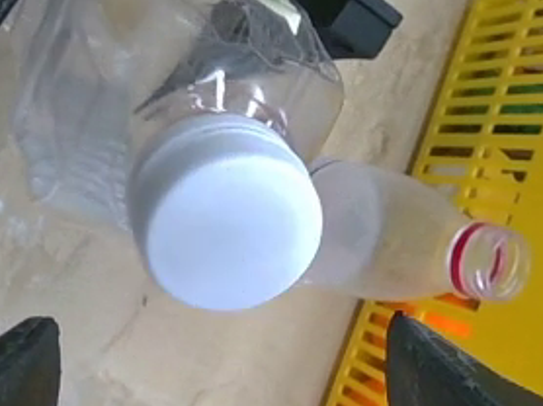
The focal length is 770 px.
Knock the large bottle at pixel [399, 244] into the white cap at pixel [225, 219]: which way does the white cap at pixel [225, 219] go on camera, right or left?
A. left
B. right
A. left
If every pixel's x is replaced by image width minus x, does the large bottle at pixel [399, 244] then sit to the left or right of the white cap at pixel [225, 219]?
A. right
B. left
B. left
Someone says the large bottle at pixel [399, 244] is farther from the camera than the white cap at pixel [225, 219]. Are they right?
A. no
B. yes
B. yes
